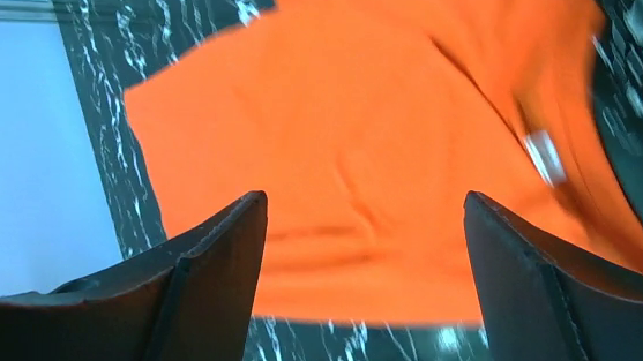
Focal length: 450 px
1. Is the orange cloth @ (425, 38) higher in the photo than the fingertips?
Yes.
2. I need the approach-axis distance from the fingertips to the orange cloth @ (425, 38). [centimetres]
I'd say 19.9 centimetres.
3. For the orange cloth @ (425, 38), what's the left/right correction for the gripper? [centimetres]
4.5 centimetres right or so.
